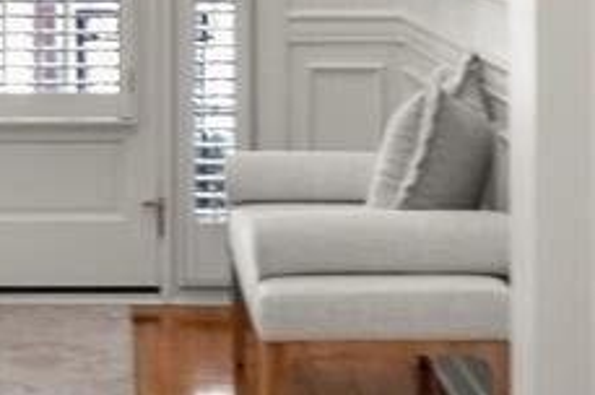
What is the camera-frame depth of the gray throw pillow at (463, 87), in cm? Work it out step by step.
Edges: (474, 53), (491, 122)
Real size across the view: about 18.0 cm
Size in pixels = sqrt((491 - 474)^2 + (122 - 53)^2) = 71 px
Focal length: about 2100 px
Distance from the camera = focal length * real size / size in pixels = 2100 * 18.0 / 71 = 532.4 cm
